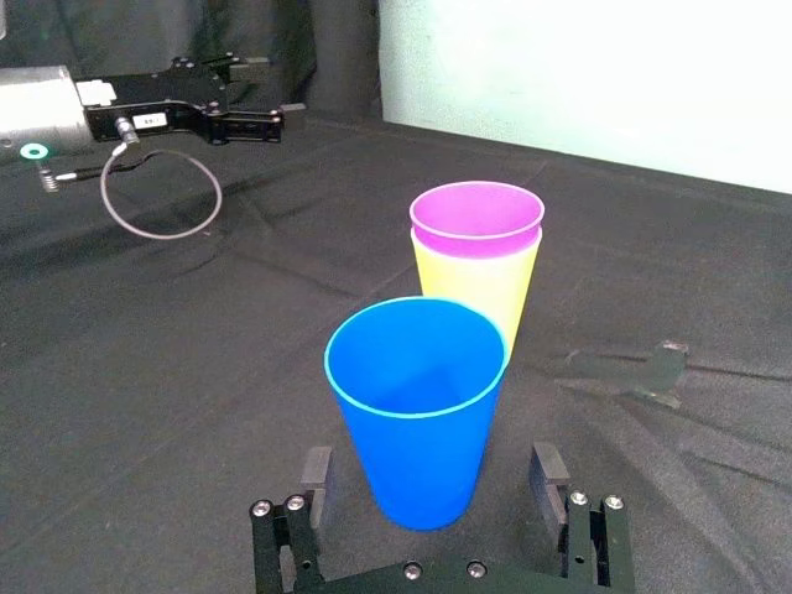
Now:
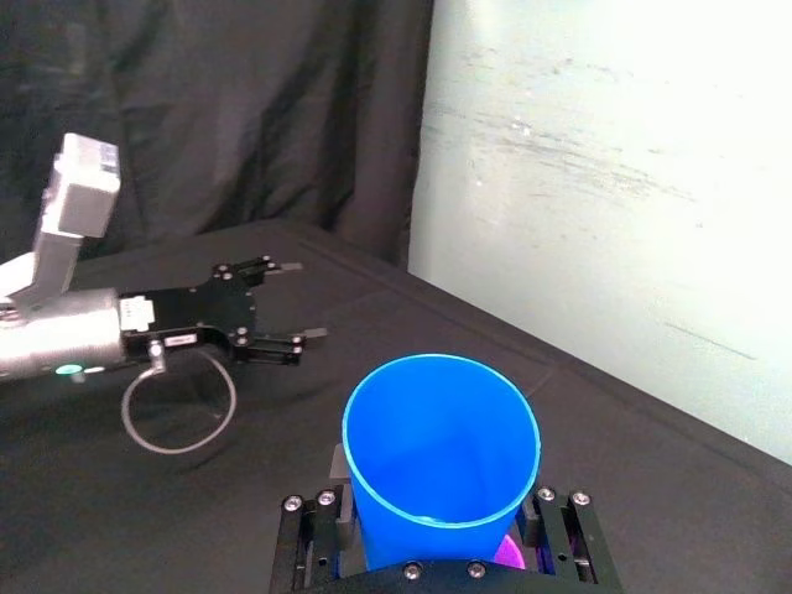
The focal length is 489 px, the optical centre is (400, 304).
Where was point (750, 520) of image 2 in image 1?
[756, 233]
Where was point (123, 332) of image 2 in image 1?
[85, 107]
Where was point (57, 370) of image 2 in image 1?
[22, 151]
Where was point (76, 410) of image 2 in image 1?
[61, 249]
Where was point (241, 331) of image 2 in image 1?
[213, 104]
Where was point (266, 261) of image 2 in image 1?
[230, 56]
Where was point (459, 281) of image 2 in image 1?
hidden
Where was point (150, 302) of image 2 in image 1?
[109, 84]
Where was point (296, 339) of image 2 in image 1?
[273, 112]
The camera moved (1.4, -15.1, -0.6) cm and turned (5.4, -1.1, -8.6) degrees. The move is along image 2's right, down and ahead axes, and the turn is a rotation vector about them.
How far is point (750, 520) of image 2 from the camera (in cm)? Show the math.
In image 1: (756, 233)
Lens distortion: small
Without the rotation = (756, 233) rotated by (-5.4, 1.1, 8.6) degrees = (772, 334)
Disparity in y = 334 - 520 = -186 px
Pixels from centre = 334 - 304 = 30 px
Depth = (focal length * move down - pixels from centre * move ahead) / disparity = (489 * (-15.1) - 30 * (-0.6)) / (-186) = (-7383.9 - (-18)) / (-186) = -7365.9 / (-186) = 39.6 cm
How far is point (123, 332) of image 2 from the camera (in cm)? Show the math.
In image 1: (85, 107)
Lens distortion: small
Without the rotation = (85, 107) rotated by (-5.4, 1.1, 8.6) degrees = (137, 119)
Disparity in y = 119 - 332 = -213 px
Pixels from centre = 119 - 304 = -185 px
Depth = (focal length * move down - pixels from centre * move ahead) / disparity = (489 * (-15.1) - (-185) * (-0.6)) / (-213) = (-7383.9 - 111) / (-213) = -7494.9 / (-213) = 35.2 cm
